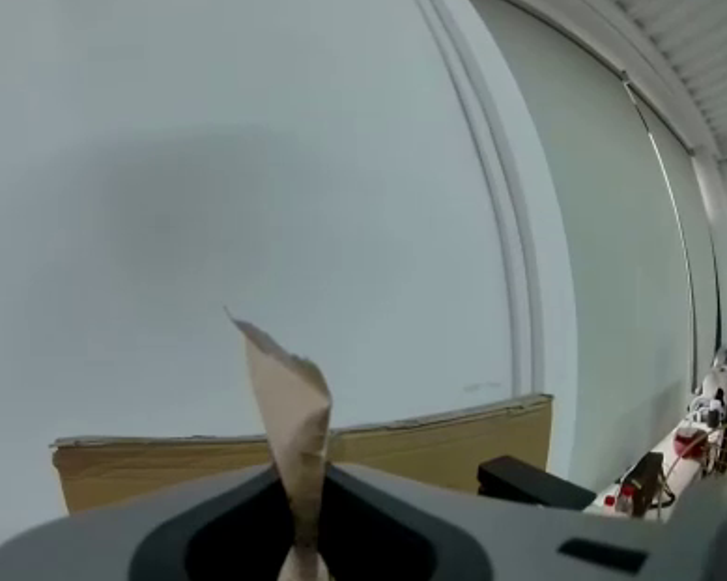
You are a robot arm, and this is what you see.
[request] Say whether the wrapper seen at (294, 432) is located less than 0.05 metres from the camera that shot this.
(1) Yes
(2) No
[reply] 2
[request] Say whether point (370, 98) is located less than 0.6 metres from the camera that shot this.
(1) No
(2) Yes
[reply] 2
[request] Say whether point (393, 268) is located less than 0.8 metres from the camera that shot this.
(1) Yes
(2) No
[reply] 1
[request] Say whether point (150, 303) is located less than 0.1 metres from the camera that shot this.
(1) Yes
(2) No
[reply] 2
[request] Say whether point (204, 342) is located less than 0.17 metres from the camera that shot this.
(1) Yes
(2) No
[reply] 2
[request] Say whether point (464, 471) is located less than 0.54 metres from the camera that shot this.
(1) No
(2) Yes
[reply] 2
